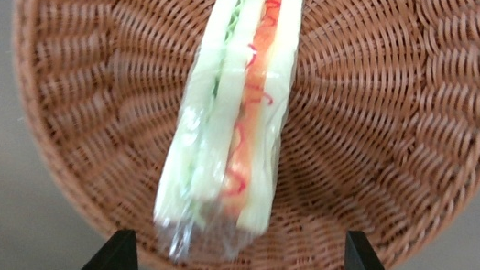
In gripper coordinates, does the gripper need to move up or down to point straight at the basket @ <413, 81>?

up

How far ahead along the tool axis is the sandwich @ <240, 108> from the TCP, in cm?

2.0

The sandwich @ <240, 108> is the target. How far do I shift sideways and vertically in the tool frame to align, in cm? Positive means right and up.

-0.2, 5.7

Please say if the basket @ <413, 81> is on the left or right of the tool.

right

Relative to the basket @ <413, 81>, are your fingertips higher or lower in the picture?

lower

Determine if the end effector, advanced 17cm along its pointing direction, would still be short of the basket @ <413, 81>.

nope

